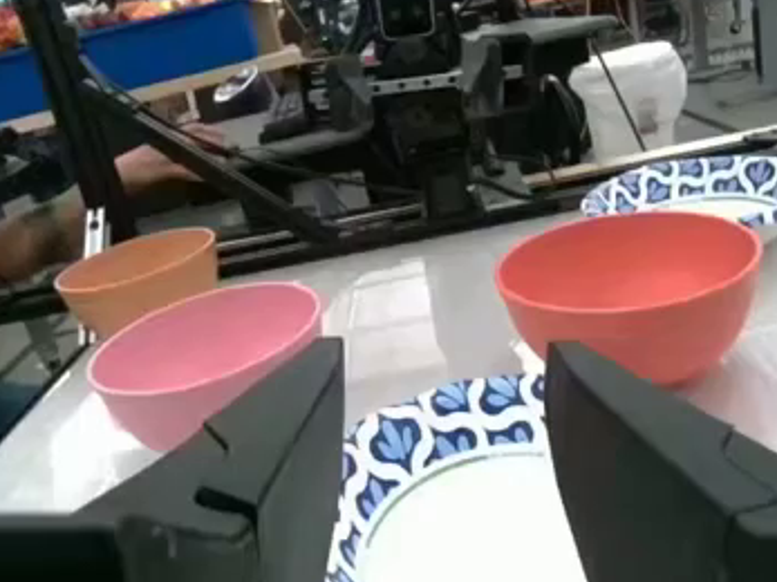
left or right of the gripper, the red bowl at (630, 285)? right
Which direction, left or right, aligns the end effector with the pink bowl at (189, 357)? left
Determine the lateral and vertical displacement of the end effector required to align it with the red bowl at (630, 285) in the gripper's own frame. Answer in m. right: 0.168, then down: 0.147
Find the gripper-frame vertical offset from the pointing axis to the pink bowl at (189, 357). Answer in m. down: 0.202
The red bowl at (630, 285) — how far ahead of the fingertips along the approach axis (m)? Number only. 0.365
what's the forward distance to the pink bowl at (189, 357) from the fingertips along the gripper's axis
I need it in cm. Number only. 36.0
